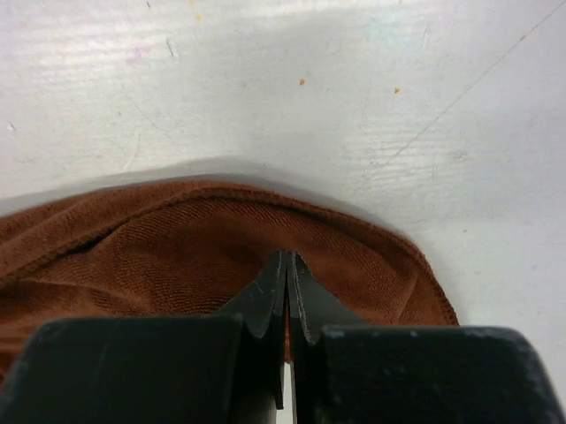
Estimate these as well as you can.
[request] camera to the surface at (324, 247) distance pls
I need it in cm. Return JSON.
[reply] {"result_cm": 16.9}
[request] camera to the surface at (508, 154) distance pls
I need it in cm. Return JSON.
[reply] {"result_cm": 15.5}
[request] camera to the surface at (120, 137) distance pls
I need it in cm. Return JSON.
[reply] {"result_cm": 16.1}
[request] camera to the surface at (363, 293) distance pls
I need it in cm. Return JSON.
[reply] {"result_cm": 17.4}
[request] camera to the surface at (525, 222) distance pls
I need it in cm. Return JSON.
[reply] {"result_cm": 16.9}
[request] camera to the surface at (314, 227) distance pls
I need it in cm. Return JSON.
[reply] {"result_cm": 16.6}
